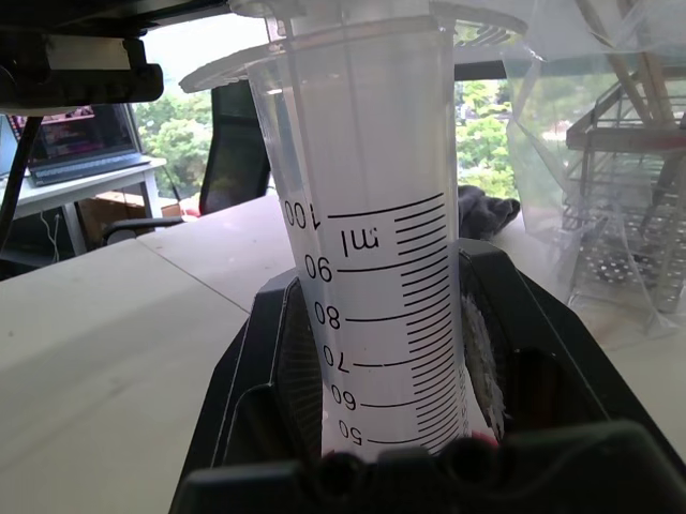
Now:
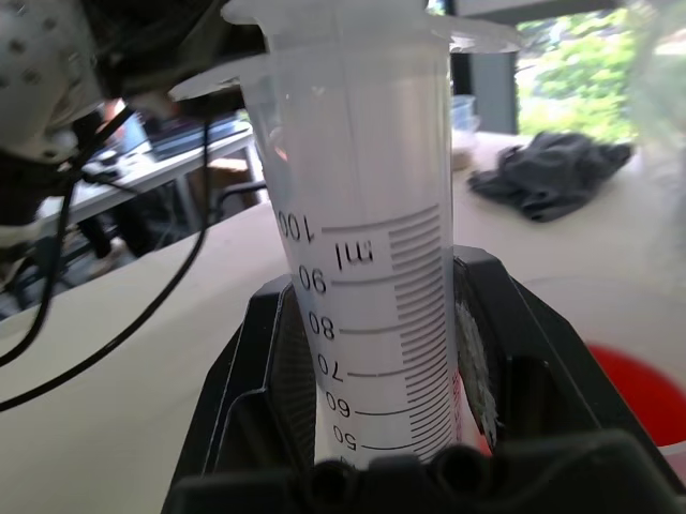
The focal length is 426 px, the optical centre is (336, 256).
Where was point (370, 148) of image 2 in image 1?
moved
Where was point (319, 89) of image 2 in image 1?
moved
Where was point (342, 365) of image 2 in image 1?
moved
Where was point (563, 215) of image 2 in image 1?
hidden
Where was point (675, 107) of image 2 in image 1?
[556, 151]
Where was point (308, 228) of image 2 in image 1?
moved
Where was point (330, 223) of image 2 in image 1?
moved
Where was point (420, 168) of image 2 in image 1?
moved
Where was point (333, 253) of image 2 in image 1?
moved
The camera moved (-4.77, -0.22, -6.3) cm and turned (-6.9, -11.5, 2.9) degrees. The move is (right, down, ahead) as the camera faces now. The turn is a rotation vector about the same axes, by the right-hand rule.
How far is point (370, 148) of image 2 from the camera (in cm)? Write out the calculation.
In image 1: it moved, so can't triangulate
Estimated depth ≈ 6.6 cm
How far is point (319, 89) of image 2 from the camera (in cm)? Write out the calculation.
In image 1: it moved, so can't triangulate
Estimated depth ≈ 6.3 cm
